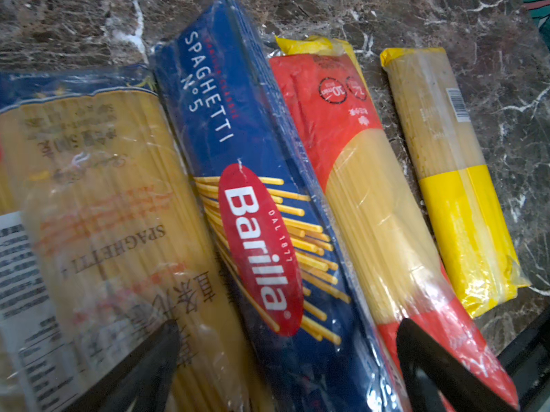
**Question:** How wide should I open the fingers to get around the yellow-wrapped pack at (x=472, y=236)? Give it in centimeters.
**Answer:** 7.3 centimeters

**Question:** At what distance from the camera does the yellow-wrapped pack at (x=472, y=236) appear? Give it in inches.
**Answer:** 8.7 inches

